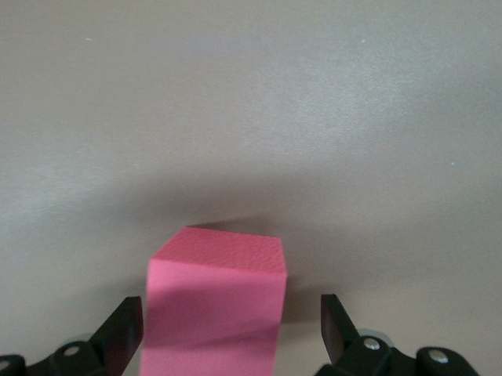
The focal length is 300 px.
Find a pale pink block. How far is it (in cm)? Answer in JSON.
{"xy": [216, 285], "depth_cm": 12.8}
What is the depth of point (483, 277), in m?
0.181
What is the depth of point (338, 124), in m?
0.173
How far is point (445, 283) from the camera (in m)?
0.182
